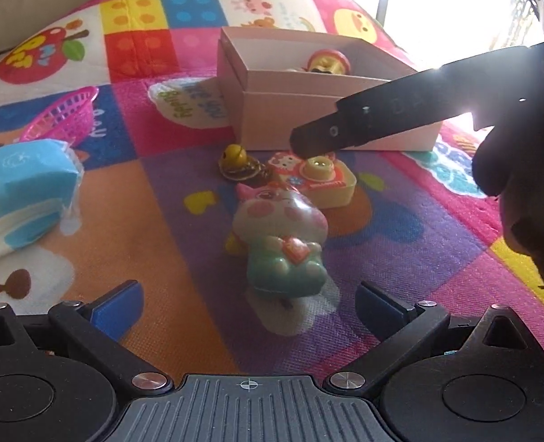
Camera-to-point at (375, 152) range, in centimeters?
~29 centimetres
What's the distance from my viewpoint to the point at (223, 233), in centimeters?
~20 centimetres
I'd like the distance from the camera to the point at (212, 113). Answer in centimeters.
~31 centimetres
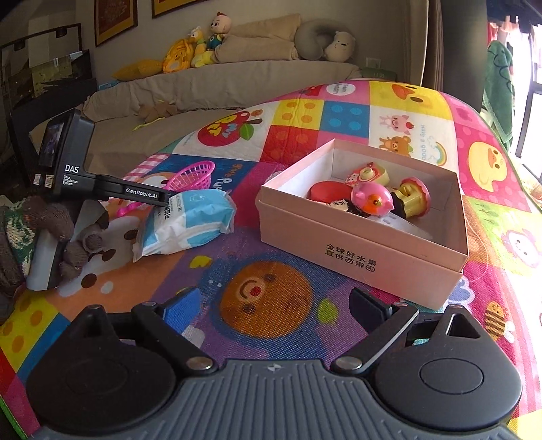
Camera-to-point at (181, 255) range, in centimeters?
~26 centimetres
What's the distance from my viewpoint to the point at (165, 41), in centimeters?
~133 centimetres
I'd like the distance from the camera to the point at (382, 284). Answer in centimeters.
~21 centimetres
